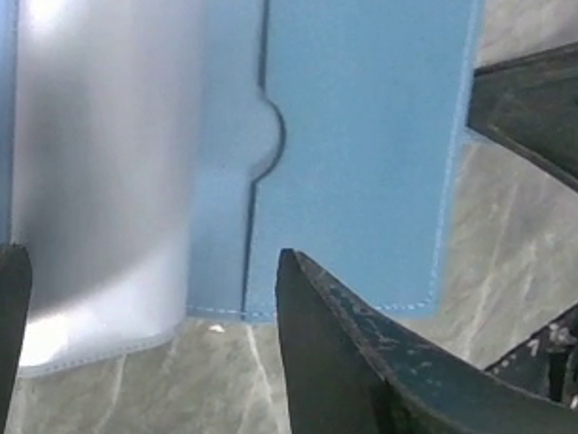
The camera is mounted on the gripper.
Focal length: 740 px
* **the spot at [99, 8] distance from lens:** 5.5 inches
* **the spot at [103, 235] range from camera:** 6.3 inches
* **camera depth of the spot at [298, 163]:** 7.6 inches
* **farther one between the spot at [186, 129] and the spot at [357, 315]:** The spot at [186, 129]
